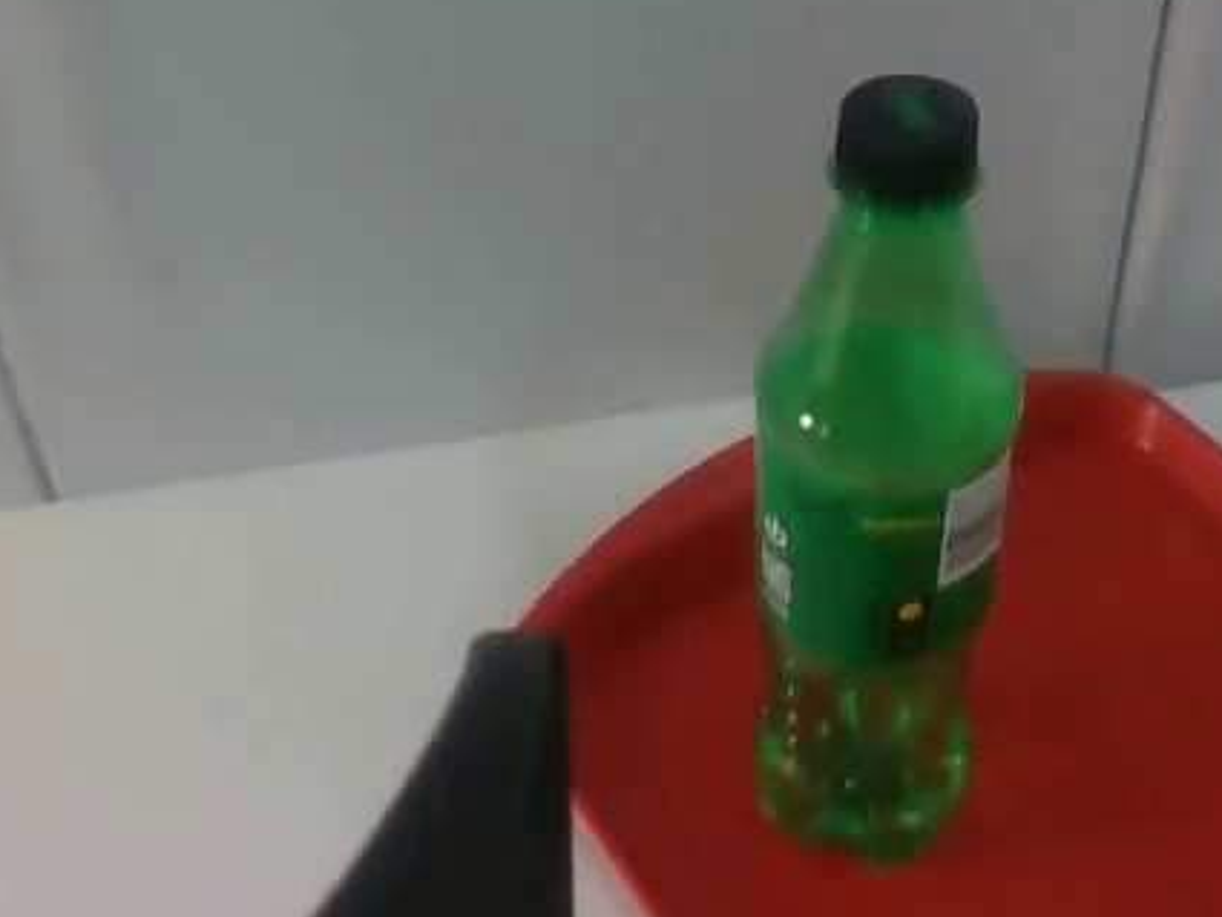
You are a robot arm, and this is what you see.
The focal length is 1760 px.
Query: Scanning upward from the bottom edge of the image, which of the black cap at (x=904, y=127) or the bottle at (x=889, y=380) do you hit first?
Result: the bottle
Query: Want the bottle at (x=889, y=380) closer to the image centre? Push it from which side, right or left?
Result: right
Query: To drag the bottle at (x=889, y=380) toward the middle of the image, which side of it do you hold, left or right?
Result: left
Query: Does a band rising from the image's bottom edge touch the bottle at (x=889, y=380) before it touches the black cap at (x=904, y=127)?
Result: yes
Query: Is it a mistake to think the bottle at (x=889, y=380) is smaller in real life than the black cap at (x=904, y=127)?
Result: yes
